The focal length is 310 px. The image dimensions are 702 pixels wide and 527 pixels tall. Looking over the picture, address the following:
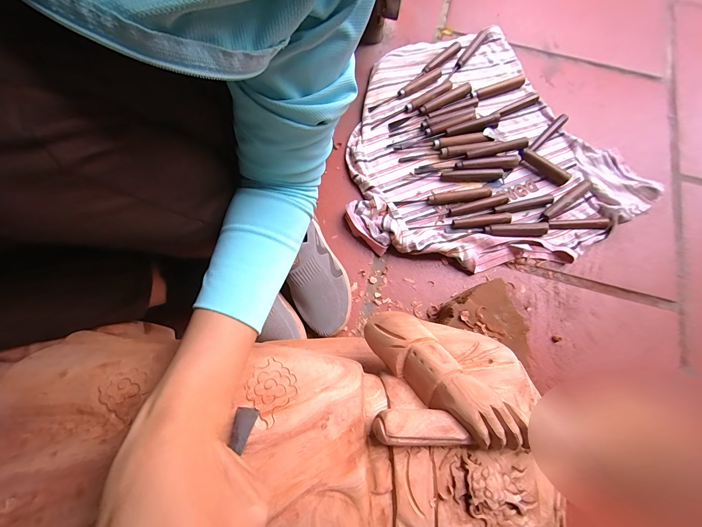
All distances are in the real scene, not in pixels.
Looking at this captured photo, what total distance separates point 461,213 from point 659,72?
34.17 inches

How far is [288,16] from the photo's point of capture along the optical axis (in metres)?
0.140

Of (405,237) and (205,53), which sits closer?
(205,53)

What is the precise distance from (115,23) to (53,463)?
28.2cm

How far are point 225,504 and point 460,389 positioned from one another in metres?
0.161

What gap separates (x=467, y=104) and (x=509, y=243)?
0.321 m

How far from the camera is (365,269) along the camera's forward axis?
20.92 inches

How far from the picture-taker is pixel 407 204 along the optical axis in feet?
1.879

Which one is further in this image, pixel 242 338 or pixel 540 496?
pixel 540 496

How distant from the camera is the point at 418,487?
222 millimetres

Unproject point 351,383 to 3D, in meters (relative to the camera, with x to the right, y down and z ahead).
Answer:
(0.001, 0.098, 0.254)

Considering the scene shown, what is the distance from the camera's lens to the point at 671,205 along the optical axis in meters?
0.677

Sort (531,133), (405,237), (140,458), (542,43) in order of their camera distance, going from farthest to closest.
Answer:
(542,43), (531,133), (405,237), (140,458)

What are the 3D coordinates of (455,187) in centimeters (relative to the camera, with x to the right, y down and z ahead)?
(20.2, -14.7, 59.4)

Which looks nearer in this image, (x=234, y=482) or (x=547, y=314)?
(x=234, y=482)

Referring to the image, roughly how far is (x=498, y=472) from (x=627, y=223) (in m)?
0.578

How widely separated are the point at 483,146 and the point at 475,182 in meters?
0.086

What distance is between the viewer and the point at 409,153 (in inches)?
23.87

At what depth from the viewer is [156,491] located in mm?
141

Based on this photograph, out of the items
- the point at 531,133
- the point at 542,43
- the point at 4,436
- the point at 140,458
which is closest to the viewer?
the point at 140,458

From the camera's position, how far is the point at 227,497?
15.2 centimetres

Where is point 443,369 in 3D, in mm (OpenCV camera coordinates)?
(71, 81, 238)

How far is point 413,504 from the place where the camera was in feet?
0.717
